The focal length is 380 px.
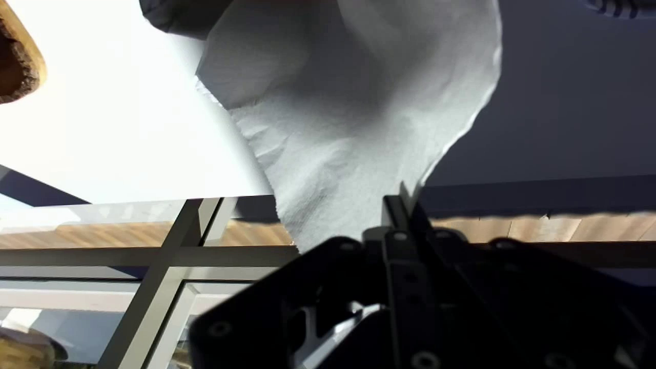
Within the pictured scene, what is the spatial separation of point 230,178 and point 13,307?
857 mm

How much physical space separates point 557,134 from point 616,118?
5.6 centimetres

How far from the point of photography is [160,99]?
47.7 centimetres

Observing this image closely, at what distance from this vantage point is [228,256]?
2.278 feet

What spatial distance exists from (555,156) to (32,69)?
0.610 metres

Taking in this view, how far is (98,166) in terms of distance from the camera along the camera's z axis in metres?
0.606

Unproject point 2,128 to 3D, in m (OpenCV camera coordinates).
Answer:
(-0.496, -0.087, 0.569)

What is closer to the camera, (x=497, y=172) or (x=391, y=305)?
(x=391, y=305)

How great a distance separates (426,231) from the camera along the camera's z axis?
13.7cm

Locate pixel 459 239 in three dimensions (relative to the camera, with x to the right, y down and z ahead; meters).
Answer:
(0.044, 0.018, 0.129)

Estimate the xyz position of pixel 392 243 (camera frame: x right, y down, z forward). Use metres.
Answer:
(0.021, 0.019, 0.125)

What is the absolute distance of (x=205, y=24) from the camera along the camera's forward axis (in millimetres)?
341

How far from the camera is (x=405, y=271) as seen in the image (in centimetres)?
10.1

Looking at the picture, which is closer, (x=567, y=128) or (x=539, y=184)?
(x=567, y=128)

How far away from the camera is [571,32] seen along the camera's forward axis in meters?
0.348

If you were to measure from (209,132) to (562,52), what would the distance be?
0.419m

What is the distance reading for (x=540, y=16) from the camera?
34.4 centimetres

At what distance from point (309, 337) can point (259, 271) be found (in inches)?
23.23

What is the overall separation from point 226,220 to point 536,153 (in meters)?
0.663

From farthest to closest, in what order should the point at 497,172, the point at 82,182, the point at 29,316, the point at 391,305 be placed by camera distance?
the point at 29,316
the point at 82,182
the point at 497,172
the point at 391,305

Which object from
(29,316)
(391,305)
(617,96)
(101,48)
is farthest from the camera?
(29,316)

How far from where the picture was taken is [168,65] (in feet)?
1.431

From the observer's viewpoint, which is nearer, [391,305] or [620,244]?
[391,305]
